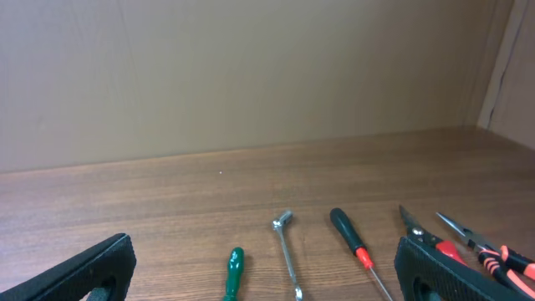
Prompt: If the image is split into two equal columns numbered 0 and 1 from the left, which holds the orange-handled pliers at (502, 262), column 1 or column 0?
Response: Column 1.

Prompt: Tallying items from right to left across the image, does the orange-handled pliers at (502, 262) get tallied before the metal wrench at (282, 220)?
Response: Yes.

